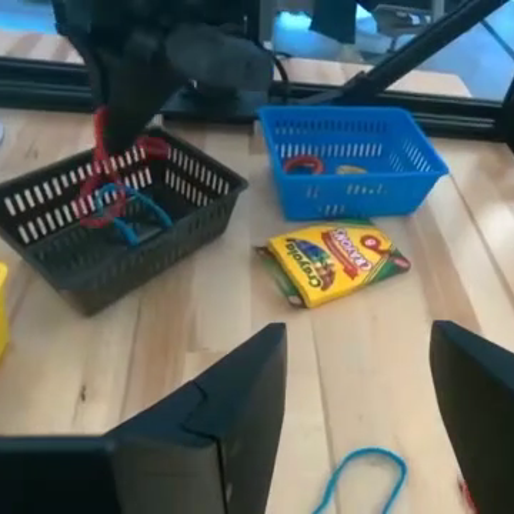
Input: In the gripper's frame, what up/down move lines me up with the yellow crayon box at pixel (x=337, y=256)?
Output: 6.9 centimeters down
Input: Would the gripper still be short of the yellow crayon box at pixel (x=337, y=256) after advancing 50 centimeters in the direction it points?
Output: no
